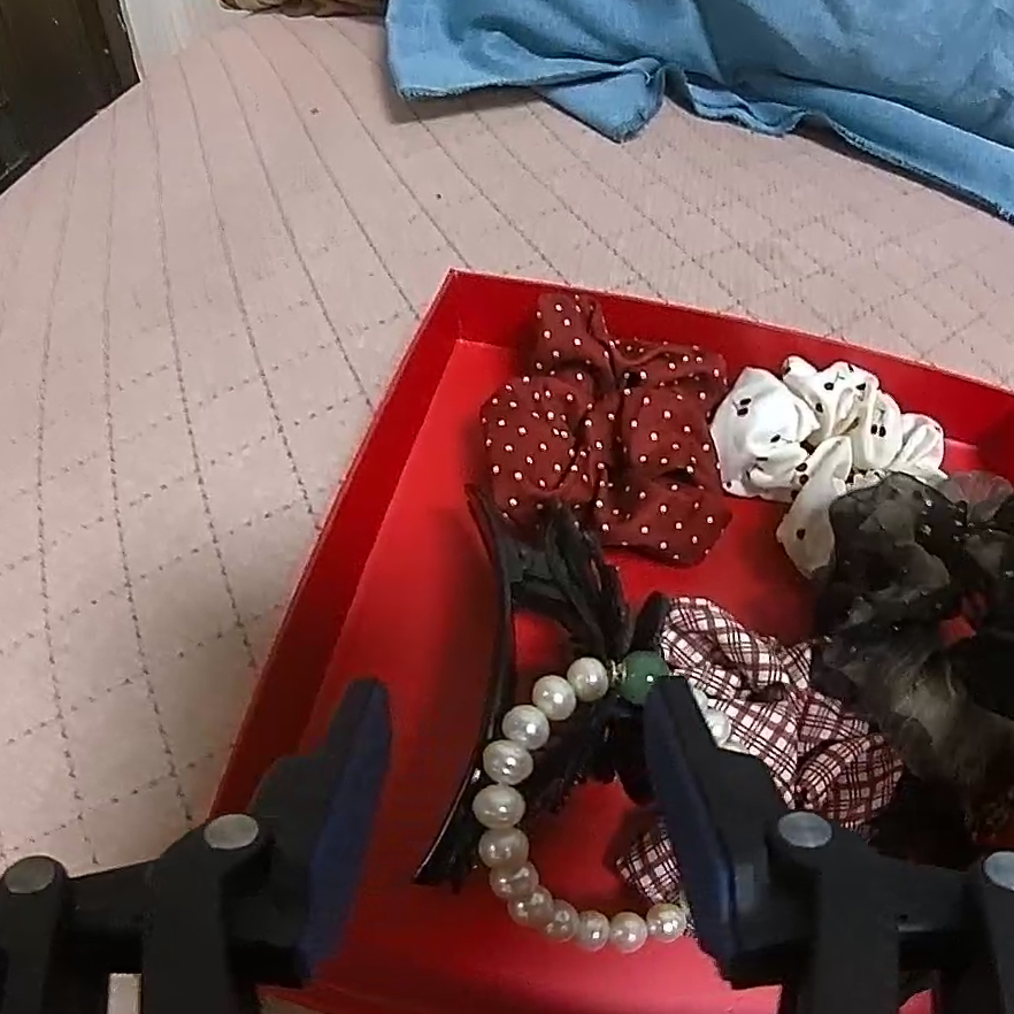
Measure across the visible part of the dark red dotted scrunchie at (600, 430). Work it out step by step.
Physical size ≈ 7.0 cm
Opposite edges: (489, 400), (712, 447)
Size in pixels = √((712 - 489)² + (447 - 400)²) = 228 px
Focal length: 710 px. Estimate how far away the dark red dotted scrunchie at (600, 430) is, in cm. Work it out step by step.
Depth = focal length · physical size / size in pixels = 710 · 7.0 / 228 = 21.8 cm
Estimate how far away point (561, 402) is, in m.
0.23
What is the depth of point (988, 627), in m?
0.15
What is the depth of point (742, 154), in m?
0.39
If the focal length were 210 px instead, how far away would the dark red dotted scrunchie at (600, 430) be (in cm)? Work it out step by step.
Depth = focal length · physical size / size in pixels = 210 · 7.0 / 228 = 6.4 cm
